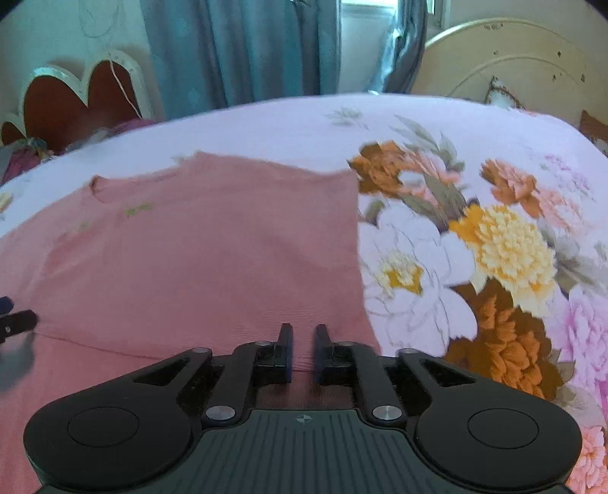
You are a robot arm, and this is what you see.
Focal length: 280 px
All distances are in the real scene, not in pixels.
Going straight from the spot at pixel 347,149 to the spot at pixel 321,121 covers 86 mm.
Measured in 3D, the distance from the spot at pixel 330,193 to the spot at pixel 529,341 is 208 mm.
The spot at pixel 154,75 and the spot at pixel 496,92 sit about 1633 mm from each other.
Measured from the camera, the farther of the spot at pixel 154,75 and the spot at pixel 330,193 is the spot at pixel 154,75.
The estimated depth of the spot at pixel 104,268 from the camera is 207 mm.
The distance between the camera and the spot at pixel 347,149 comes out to 306 mm.
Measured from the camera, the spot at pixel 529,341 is 148 mm away.
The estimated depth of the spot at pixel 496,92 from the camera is 920 mm.
